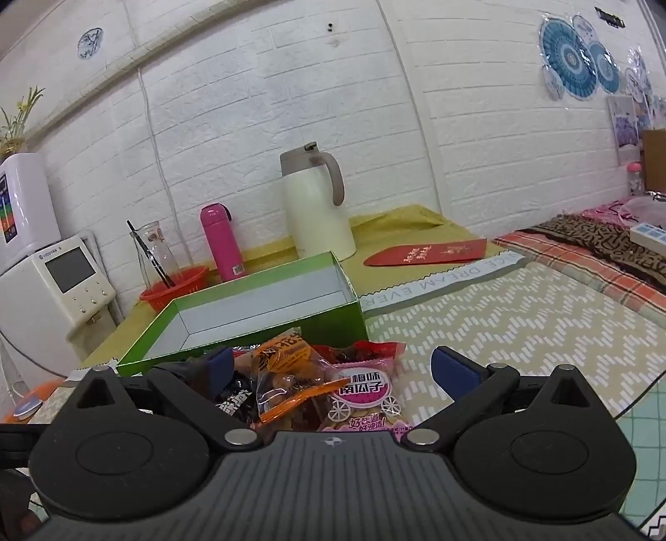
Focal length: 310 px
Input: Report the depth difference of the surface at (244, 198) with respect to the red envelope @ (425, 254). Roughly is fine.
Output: 19 cm.
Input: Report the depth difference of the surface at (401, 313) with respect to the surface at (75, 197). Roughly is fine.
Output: -29 cm.
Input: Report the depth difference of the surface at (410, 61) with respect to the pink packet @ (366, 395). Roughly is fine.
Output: 44 cm.
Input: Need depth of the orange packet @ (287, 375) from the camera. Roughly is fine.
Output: Estimated at 20 cm.
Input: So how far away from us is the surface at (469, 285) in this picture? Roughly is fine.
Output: 39 cm or so.
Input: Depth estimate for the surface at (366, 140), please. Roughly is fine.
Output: Depth: 71 cm.
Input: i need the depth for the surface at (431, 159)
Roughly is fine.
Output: It's roughly 73 cm from the lens.
